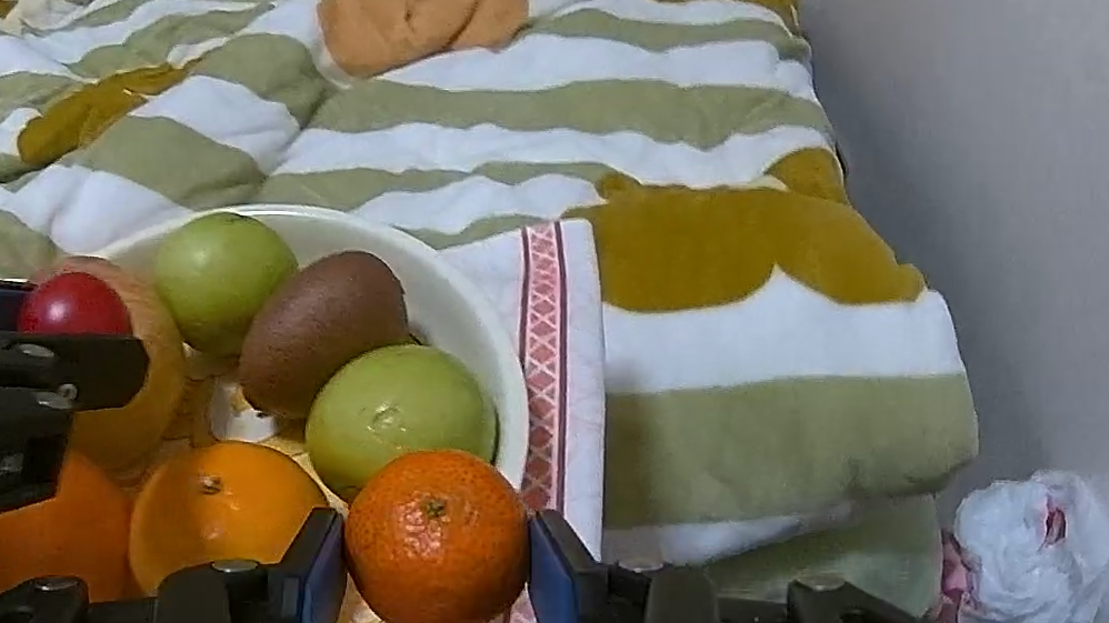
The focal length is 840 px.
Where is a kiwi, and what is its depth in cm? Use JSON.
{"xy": [323, 331], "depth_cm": 26.0}
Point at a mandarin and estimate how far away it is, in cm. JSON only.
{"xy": [438, 544], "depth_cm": 13.1}
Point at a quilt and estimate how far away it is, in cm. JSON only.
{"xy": [440, 127], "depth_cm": 72.8}
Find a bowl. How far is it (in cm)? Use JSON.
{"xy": [496, 360], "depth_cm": 26.5}
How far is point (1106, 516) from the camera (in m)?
0.460
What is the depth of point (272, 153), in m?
0.711
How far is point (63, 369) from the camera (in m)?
0.170
